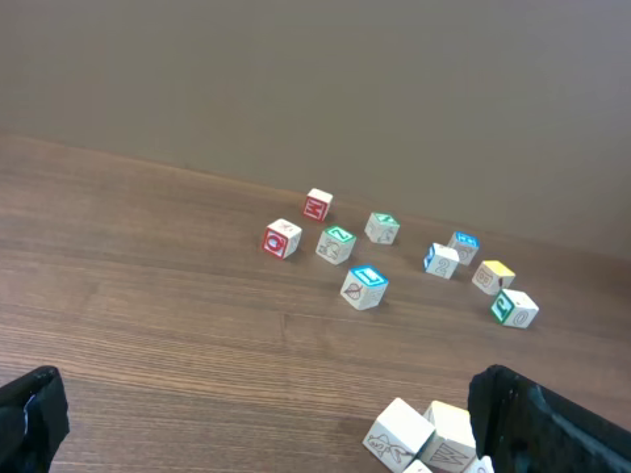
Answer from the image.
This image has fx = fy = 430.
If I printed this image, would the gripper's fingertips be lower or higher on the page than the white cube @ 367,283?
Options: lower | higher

lower

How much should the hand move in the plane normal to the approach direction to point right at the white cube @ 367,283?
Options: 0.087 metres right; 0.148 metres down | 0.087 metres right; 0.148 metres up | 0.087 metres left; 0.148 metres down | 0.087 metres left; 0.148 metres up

0.087 metres right; 0.148 metres down

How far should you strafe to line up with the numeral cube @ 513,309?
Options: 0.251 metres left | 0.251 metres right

0.251 metres right

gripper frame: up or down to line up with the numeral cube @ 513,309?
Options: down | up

down

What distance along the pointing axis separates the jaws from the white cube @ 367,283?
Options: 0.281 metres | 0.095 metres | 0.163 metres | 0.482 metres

0.281 metres

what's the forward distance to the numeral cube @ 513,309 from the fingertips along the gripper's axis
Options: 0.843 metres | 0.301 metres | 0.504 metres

0.301 metres

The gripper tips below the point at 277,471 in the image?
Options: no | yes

no

